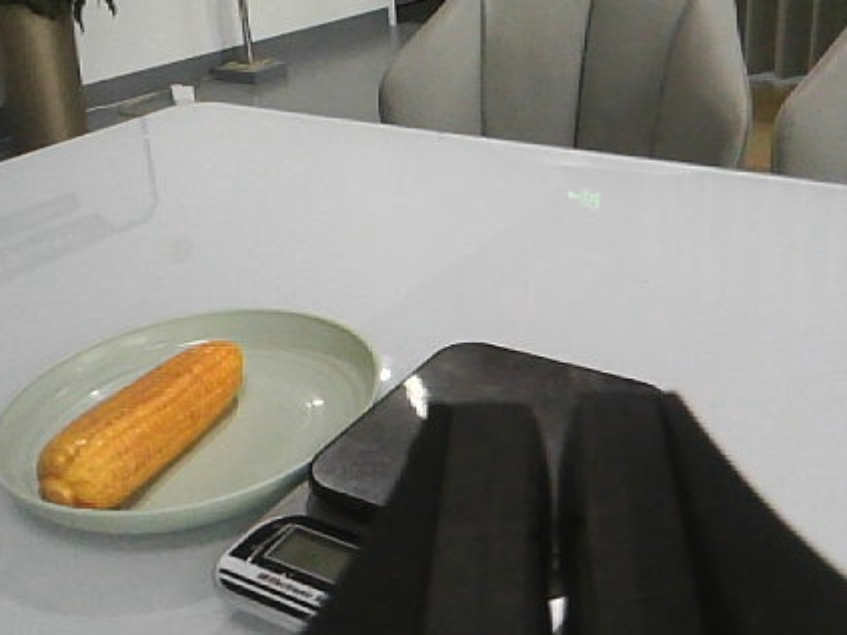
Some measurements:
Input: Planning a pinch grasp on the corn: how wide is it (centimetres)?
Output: 4.4 cm
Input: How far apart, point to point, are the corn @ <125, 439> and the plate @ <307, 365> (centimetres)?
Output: 13.3 cm
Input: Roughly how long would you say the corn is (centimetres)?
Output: 12.2 cm
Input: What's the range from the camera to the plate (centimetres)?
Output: 59.1 cm
